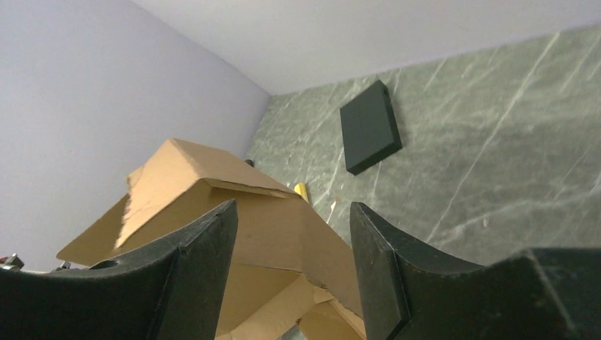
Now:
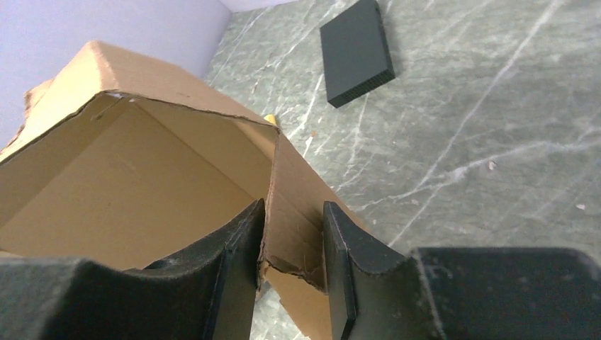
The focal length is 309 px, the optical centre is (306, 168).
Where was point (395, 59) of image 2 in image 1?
[401, 132]
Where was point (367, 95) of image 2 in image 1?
[380, 163]
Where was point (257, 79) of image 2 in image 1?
[291, 152]
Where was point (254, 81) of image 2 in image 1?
[288, 154]
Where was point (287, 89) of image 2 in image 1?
[315, 160]
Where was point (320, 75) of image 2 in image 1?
[341, 147]
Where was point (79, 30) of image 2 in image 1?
[151, 121]
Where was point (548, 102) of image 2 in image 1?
[528, 165]
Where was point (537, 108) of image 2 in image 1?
[519, 171]
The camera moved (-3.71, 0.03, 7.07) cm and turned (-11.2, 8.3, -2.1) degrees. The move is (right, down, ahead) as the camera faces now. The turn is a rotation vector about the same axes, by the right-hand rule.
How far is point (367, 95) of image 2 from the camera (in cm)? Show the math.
Same point in image 1: (380, 163)
Lens distortion: small
Without the rotation = (380, 163) rotated by (11.2, -8.3, 2.1) degrees = (336, 104)
Shift in x = 336 − 367 = -31 px
Pixels from centre = 336 − 306 = 30 px
Depth = (focal length × move right − pixels from centre × move ahead) ÷ shift = (309 × (-3.71) − 30 × 7.07) ÷ (-31) = (-1146.39 − 212.1) ÷ (-31) = -1358.49 ÷ (-31) = 43.8 cm
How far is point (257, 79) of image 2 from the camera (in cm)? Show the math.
Same point in image 1: (291, 152)
Lens distortion: small
Without the rotation = (291, 152) rotated by (11.2, -8.3, 2.1) degrees = (246, 88)
Shift in x = 246 − 257 = -11 px
Pixels from centre = 246 − 306 = -60 px
Depth = (focal length × move right − pixels from centre × move ahead) ÷ shift = (309 × (-3.71) − (-60) × 7.07) ÷ (-11) = (-1146.39 − (-424.2)) ÷ (-11) = -722.19 ÷ (-11) = 65.7 cm
